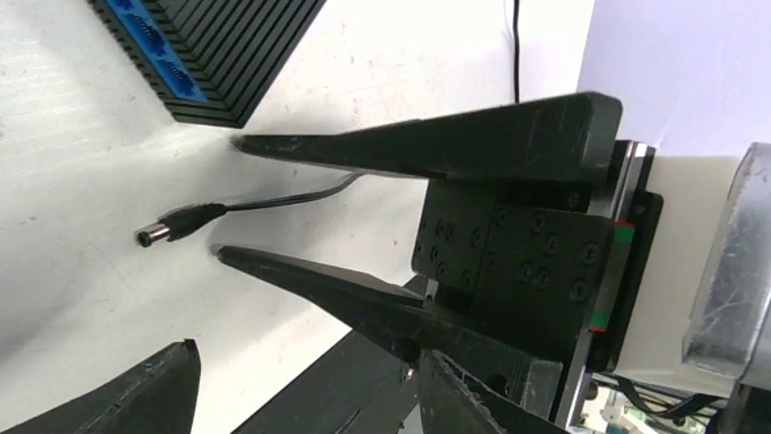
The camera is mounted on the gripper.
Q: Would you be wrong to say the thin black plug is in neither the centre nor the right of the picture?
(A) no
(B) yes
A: (A)
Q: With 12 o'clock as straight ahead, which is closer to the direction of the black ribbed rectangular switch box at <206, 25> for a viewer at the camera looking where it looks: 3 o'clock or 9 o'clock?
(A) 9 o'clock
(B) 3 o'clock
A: (A)
